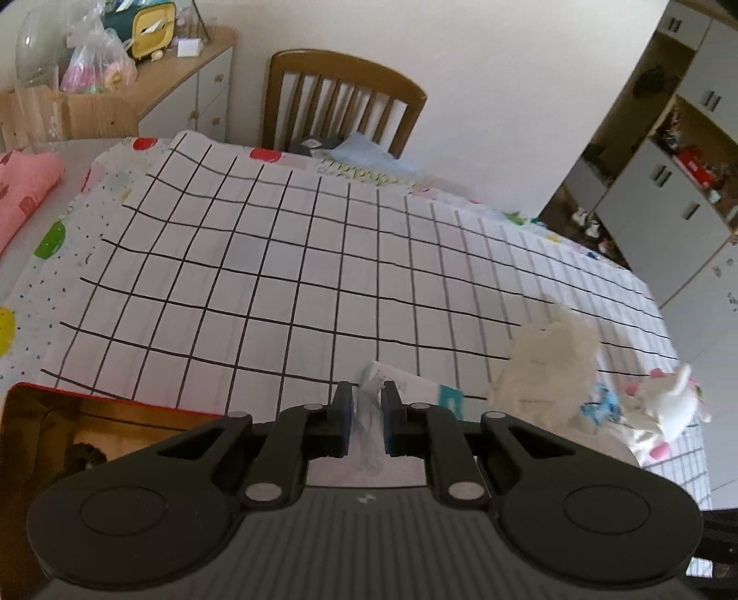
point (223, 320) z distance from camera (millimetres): 273
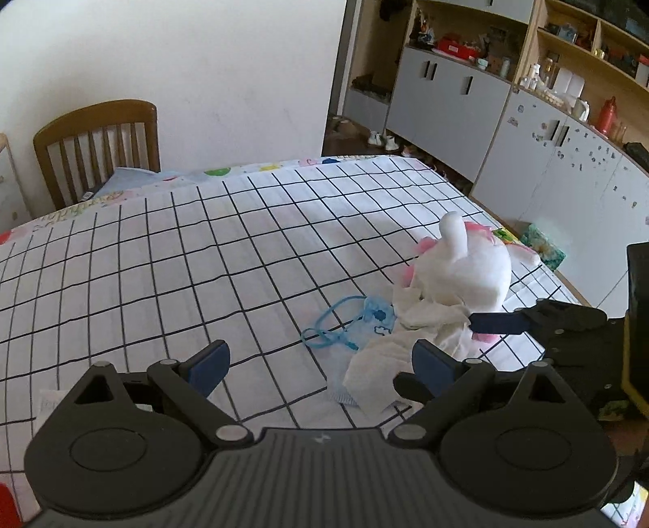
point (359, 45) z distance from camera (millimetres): 2305
